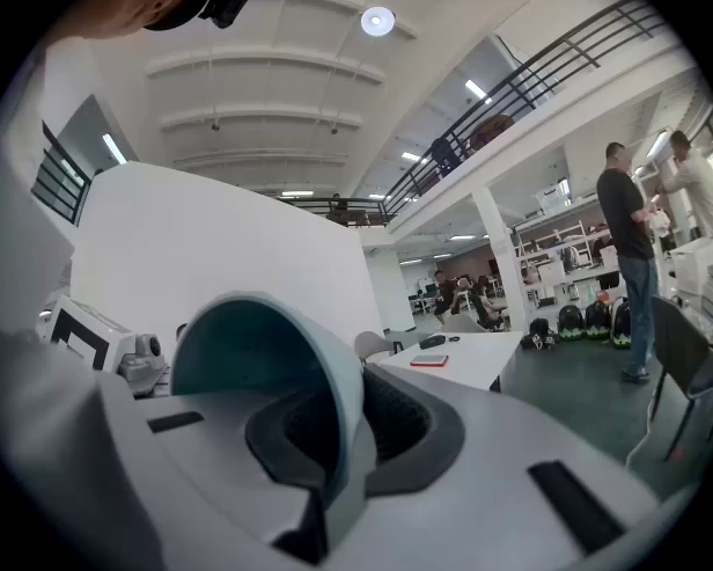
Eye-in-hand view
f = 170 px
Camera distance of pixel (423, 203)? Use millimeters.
3078 mm

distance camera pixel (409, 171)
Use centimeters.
343.8 cm

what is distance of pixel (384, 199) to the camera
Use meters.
4.470 m

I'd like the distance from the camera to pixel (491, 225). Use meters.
2.076 m

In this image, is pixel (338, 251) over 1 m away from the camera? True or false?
True

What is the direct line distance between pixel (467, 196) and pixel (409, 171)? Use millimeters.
1697 mm

